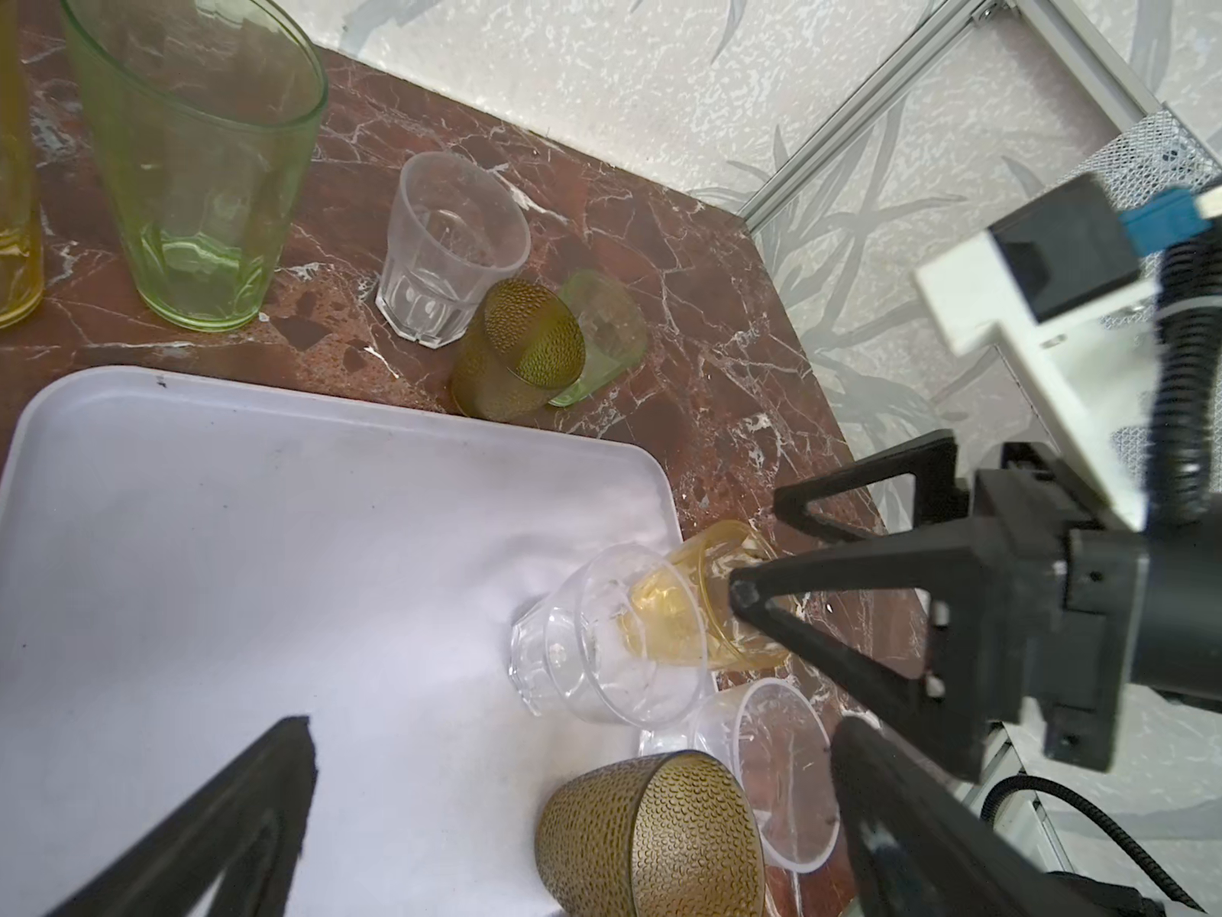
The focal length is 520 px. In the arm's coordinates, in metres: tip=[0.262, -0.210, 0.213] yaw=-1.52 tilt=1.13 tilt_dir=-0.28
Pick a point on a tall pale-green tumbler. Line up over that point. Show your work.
Tall pale-green tumbler: pixel (205, 87)
Where the gripper would land: (329, 779)
Gap right in the picture ≈ -0.133 m
Gap up in the picture ≈ 0.245 m
Picture right, in the arm's axes = (cos(yaw), sin(yaw)) = (cos(-1.52), sin(-1.52)) = (0.051, -0.999)
Picture up, in the arm's axes = (-sin(yaw), cos(yaw)) = (0.999, 0.051)
Move = gap right · picture right + gap up · picture up = -0.133 · (0.051, -0.999) + 0.245 · (0.999, 0.051) = (0.238, 0.145) m
New position = tip + move = (0.262, -0.210) + (0.238, 0.145) = (0.500, -0.065) m
Distance to move = √(0.238² + 0.145²) = 0.279 m
Lined up already (within 0.02 m)? 0.279 ≥ 0.02, so no
